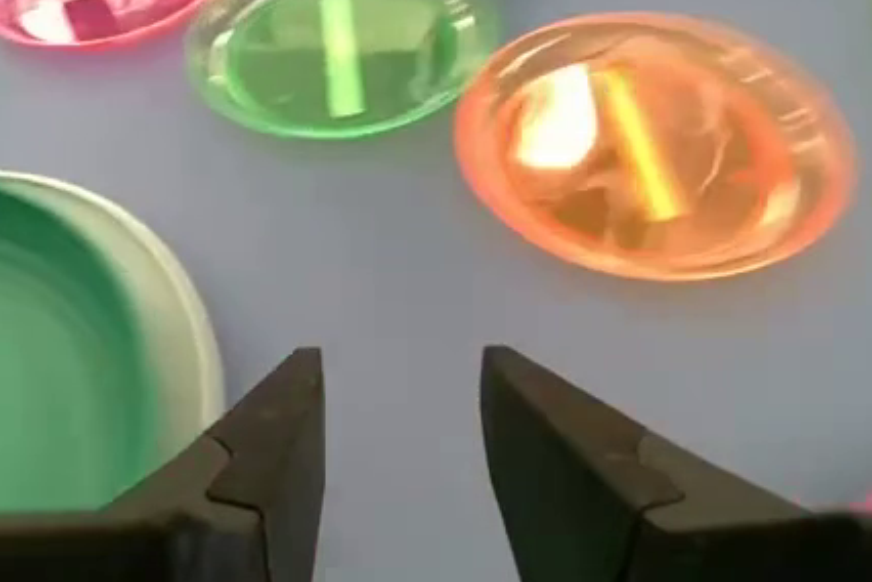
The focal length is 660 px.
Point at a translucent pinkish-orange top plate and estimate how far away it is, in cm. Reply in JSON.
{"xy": [654, 144], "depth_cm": 33.2}
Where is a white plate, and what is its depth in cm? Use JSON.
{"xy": [148, 269], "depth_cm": 27.6}
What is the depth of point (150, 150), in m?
0.363
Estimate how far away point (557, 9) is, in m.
0.407
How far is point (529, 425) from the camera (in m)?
0.085
